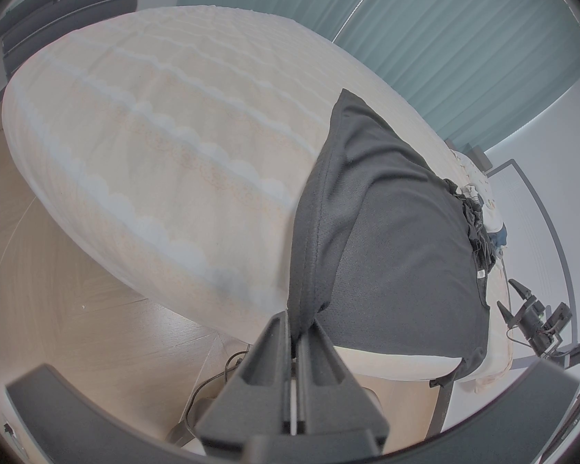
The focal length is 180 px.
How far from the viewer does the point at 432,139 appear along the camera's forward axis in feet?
2.27

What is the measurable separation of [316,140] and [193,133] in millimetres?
130

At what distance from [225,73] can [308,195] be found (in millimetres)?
203

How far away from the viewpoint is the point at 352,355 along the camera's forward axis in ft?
0.41

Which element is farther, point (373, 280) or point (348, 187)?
point (348, 187)

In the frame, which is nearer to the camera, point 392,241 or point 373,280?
point 373,280

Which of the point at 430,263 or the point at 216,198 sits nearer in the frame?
the point at 216,198

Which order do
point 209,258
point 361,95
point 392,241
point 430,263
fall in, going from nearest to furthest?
point 209,258 → point 392,241 → point 430,263 → point 361,95

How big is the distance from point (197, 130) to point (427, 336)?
319mm

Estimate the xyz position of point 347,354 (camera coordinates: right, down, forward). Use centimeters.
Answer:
(4.6, 9.9, 12.4)

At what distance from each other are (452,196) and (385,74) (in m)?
1.33

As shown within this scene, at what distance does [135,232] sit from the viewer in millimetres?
89

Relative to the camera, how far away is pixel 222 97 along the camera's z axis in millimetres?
153

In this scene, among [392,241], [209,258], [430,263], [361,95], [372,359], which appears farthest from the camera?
[361,95]

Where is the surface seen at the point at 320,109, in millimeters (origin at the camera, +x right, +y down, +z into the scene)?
(45, -179, 227)

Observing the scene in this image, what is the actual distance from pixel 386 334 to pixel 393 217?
0.13 meters

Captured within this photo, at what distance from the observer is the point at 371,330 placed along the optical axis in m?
0.13

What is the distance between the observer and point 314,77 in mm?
278

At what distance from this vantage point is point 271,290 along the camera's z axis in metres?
0.11

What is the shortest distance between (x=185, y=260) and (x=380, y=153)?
0.963 ft

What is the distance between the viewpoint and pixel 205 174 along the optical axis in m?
0.12

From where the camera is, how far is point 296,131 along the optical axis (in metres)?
0.18

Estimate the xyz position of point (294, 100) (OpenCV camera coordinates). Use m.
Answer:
(0.006, -0.179, 0.207)
